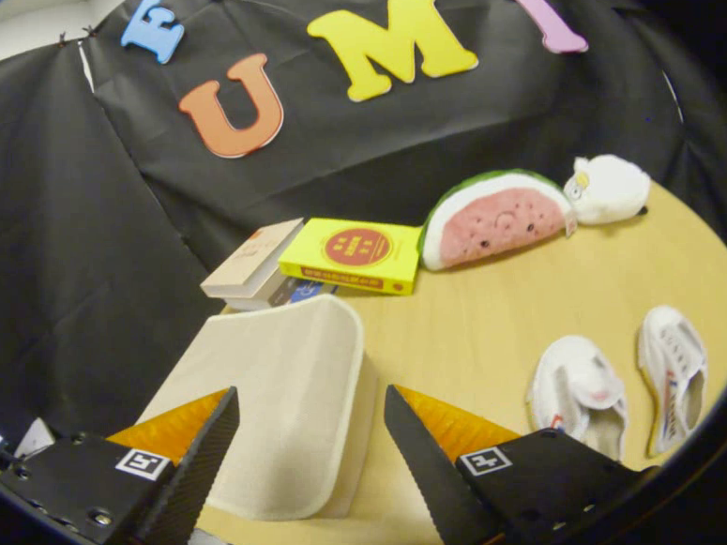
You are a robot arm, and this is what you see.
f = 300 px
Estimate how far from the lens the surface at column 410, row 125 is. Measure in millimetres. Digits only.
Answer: 648
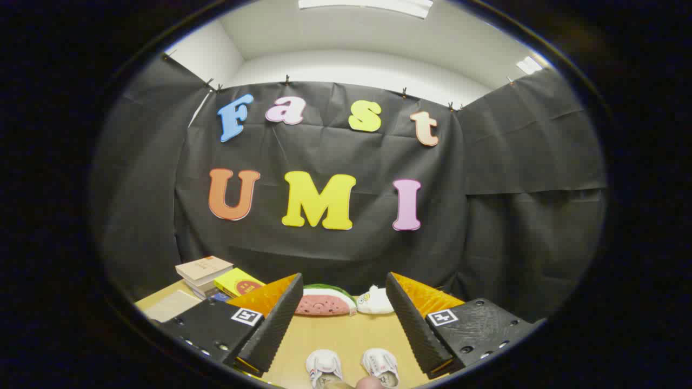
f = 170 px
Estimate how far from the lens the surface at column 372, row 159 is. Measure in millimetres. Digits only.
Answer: 888
